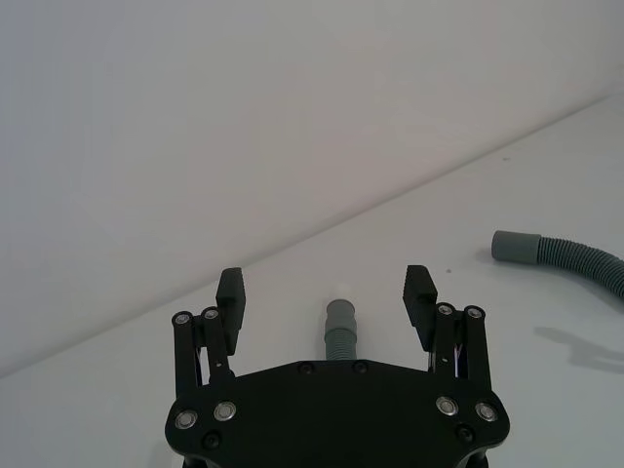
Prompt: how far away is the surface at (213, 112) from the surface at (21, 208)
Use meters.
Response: 0.167 m

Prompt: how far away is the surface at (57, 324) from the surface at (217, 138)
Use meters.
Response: 0.218 m

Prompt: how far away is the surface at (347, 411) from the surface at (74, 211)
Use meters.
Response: 0.302 m

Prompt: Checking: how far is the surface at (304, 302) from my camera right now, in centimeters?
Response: 33.8 cm

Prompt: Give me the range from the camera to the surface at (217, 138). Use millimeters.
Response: 353 mm

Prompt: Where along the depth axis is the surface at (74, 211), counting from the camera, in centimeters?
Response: 30.9 cm

